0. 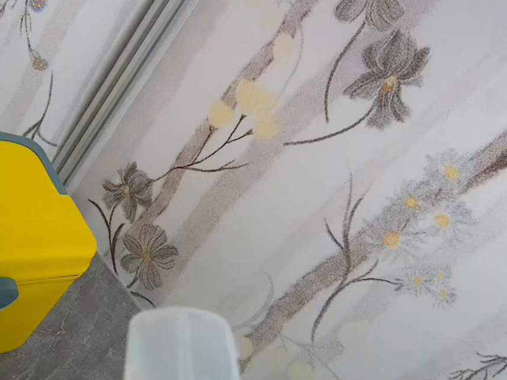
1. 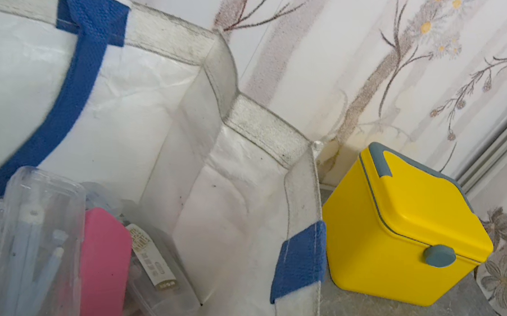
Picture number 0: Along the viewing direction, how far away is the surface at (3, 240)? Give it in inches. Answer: Maybe 10.0 inches.
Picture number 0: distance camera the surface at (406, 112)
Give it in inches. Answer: Roughly 21.0 inches.
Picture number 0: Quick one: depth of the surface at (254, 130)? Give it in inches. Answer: The camera is 22.7 inches from the surface at (254, 130).
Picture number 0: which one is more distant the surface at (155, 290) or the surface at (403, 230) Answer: It's the surface at (155, 290).
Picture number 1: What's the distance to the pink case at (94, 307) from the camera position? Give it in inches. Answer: Its depth is about 11.9 inches.
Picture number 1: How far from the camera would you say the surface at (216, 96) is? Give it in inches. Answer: 11.8 inches or so.
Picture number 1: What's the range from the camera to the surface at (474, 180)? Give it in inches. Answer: That's 30.7 inches.
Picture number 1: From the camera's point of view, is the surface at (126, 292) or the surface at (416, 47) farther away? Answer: I'd go with the surface at (416, 47).
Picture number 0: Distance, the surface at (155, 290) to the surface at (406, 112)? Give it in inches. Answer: They're about 16.7 inches apart.
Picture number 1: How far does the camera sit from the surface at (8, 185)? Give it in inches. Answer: Maybe 12.6 inches.
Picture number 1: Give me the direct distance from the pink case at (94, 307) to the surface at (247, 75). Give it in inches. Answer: 13.1 inches or so.
